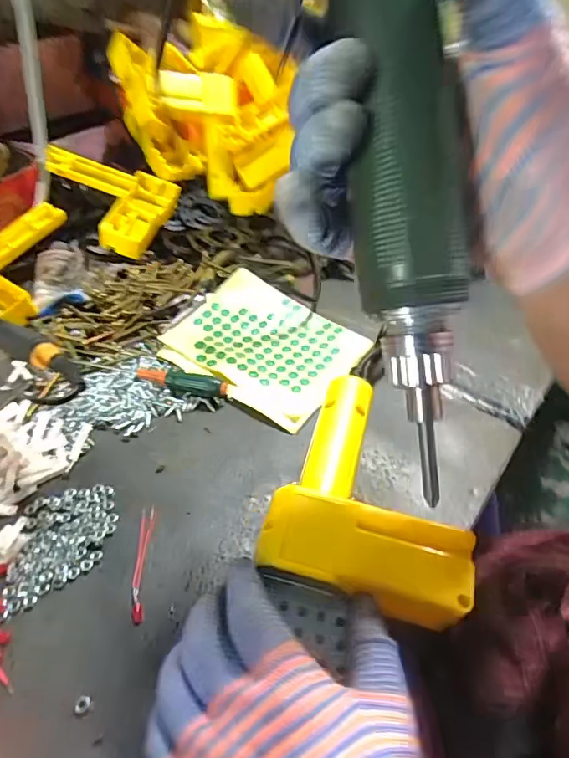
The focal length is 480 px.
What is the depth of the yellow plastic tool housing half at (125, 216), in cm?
52.7
